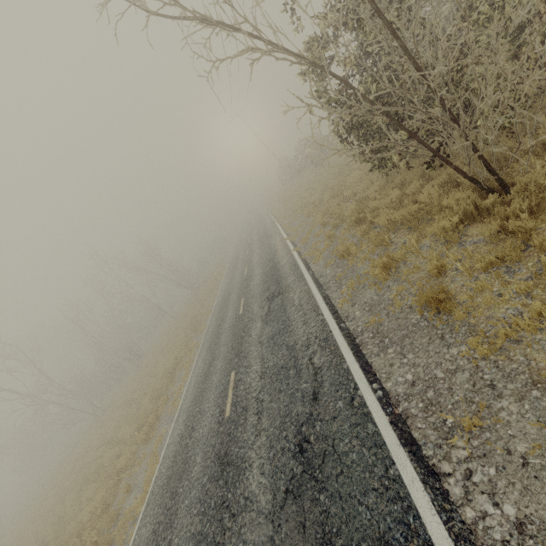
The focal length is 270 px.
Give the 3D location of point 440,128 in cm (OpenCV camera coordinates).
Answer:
(367, -317, 598)

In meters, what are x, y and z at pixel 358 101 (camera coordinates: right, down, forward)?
(2.33, -4.65, 7.42)

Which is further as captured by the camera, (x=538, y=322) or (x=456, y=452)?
(x=538, y=322)

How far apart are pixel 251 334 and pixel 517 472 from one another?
25.6 feet

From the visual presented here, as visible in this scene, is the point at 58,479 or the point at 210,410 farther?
the point at 58,479

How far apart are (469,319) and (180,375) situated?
552 inches

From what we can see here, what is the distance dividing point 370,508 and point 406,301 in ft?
11.1

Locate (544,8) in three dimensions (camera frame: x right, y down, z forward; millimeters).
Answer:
(5463, -5308, 5488)

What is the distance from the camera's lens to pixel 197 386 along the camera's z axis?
34.9 feet

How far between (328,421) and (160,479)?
246 inches

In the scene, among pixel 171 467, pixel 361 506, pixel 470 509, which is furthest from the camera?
pixel 171 467

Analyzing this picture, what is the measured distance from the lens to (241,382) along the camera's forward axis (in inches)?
305

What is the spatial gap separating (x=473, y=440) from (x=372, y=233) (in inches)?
226

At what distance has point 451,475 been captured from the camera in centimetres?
294

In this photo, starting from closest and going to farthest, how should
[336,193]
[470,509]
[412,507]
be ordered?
[470,509] → [412,507] → [336,193]

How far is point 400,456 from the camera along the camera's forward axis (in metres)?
3.35

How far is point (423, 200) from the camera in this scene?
6.33 metres

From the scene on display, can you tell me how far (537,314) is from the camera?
3.34m

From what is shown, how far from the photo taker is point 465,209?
5.46 m

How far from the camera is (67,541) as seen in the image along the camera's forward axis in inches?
384
